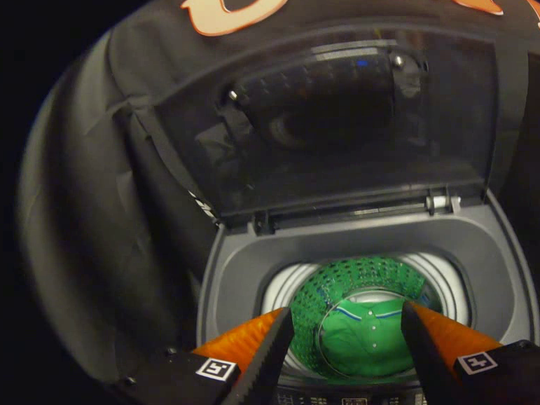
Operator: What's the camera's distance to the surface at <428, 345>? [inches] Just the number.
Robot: 2.6
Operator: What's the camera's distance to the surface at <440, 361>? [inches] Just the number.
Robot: 2.0
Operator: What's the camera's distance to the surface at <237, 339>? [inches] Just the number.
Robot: 4.0
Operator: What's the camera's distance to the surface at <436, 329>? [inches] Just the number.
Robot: 3.0
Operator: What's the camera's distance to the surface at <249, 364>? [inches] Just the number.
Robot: 3.0
